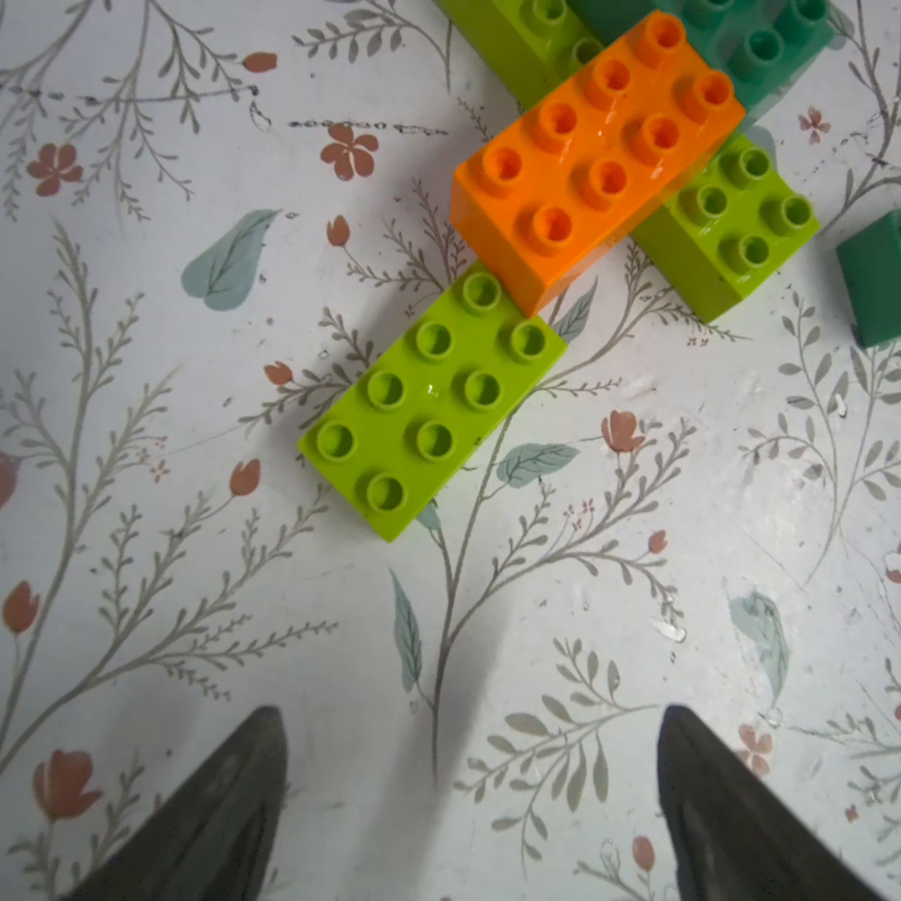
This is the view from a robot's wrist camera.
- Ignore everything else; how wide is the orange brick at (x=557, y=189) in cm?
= 3.4
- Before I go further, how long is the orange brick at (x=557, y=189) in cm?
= 7.0
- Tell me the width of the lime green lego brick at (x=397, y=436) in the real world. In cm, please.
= 3.2
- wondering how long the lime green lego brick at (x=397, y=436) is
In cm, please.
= 6.3
